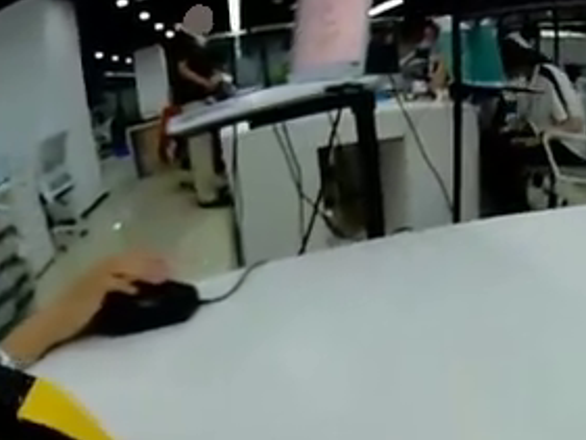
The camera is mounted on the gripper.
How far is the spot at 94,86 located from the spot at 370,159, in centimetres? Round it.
About 498 centimetres, straight-line.
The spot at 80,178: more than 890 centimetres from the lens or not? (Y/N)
N.
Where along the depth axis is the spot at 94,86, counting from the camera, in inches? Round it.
It's about 188 inches away.
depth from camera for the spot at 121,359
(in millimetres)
Depth: 346 millimetres.
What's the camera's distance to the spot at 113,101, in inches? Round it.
204 inches, roughly.
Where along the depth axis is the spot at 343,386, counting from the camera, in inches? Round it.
Estimated at 11 inches.
